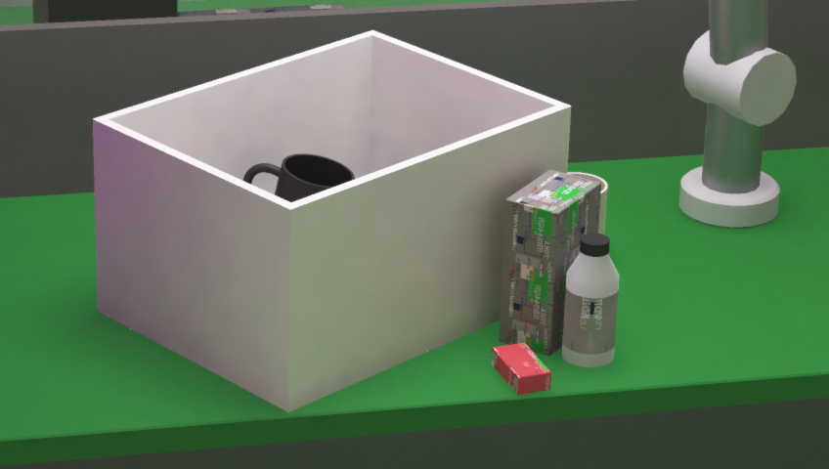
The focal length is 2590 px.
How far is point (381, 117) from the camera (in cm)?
293.4
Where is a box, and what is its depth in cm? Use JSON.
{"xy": [521, 368], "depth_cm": 261.5}
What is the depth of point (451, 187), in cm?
263.0
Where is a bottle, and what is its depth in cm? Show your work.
Location: (590, 305)
Edges: (587, 367), (595, 233)
Span in the image = √((595 - 587)² + (367 - 233)²) = 134 px
Real span ≈ 14.0 cm
Depth = focal length · real span / span in the image = 2590 · 14.0 / 134 = 270.6 cm
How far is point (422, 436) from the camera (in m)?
3.43
